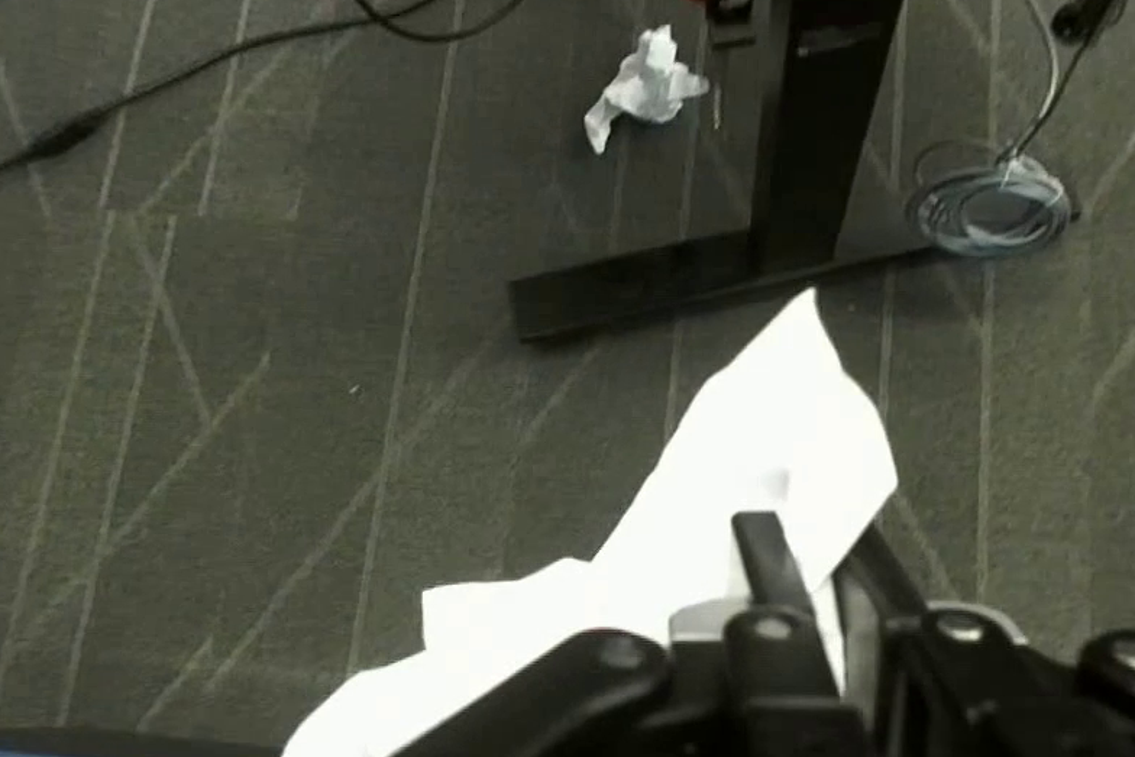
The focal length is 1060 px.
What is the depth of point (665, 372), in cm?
117.6
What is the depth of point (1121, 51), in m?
1.231
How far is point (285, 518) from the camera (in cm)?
117.1
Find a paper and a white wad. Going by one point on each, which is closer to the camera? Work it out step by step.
Paper: at (681, 502), depth ≈ 16.8 cm
White wad: at (644, 83), depth ≈ 124.8 cm
Comparison: 16.8 < 124.8
Closer to the camera: paper
